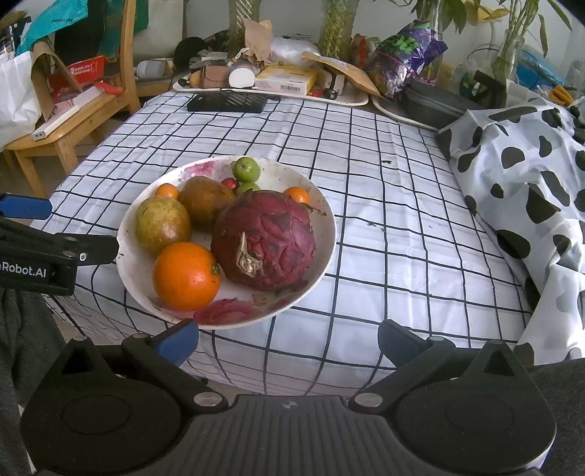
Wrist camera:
### Please determine how far apart the dark red dragon fruit at x=265, y=240 and the large orange at x=185, y=275 are. In m, please. Answer in a sentence.
distance from the dark red dragon fruit at x=265, y=240 to the large orange at x=185, y=275 is roughly 0.060 m

### Please determine how far apart point x=57, y=252 and the floral plate at x=322, y=205 are. In m, please. Answer in a sentence.
distance from point x=57, y=252 to the floral plate at x=322, y=205 is roughly 0.222 m

### Please determine how far apart point x=223, y=279 and point x=222, y=356 are. In m, please. Tell me briefly.
distance from point x=223, y=279 to point x=222, y=356 is roughly 0.065 m

